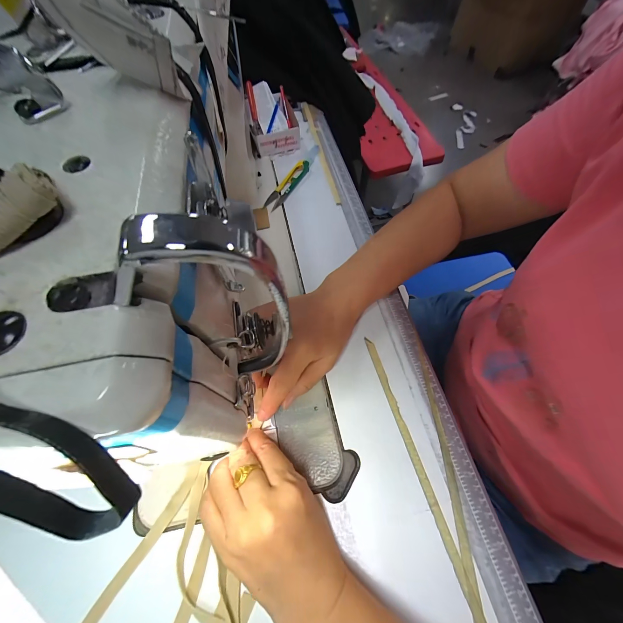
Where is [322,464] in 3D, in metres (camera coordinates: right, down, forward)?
(0.010, 0.133, 0.248)

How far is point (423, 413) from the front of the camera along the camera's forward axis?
266 millimetres

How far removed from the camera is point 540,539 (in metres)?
0.334

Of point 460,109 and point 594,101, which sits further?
point 460,109

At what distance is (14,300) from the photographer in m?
0.070

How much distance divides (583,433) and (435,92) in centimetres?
232.8

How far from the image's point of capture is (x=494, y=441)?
1.082ft

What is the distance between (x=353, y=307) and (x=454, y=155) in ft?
5.511

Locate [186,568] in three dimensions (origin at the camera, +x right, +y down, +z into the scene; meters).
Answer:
(-0.097, 0.200, 0.220)

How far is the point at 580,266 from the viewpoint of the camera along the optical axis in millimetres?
201

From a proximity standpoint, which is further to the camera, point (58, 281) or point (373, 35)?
point (373, 35)

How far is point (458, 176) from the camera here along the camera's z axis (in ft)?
1.020

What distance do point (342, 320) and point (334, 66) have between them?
0.579 metres

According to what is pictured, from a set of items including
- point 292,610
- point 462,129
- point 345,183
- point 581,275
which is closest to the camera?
point 292,610

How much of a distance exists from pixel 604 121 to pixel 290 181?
31.8cm

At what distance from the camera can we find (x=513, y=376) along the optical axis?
29.1cm

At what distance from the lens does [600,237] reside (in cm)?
18.9

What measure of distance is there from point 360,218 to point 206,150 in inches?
10.75

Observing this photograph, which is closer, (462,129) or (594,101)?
(594,101)

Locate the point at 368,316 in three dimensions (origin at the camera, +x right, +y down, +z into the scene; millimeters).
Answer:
(63, 5, 314)

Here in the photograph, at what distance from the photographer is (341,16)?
1.283m

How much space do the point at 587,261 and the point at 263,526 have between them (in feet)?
0.906

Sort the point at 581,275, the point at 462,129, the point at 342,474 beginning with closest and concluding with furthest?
the point at 581,275
the point at 342,474
the point at 462,129
